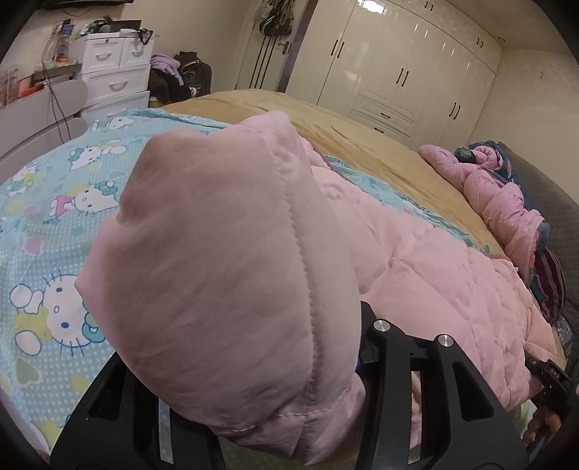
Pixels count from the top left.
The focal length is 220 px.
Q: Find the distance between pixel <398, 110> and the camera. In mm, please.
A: 2143 millimetres
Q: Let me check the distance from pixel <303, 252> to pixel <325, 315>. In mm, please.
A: 18 millimetres
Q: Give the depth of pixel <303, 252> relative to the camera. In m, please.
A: 0.059 metres
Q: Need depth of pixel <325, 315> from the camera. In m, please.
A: 0.056 metres
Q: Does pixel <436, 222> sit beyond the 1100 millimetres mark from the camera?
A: no
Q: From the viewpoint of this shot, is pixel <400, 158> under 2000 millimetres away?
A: yes
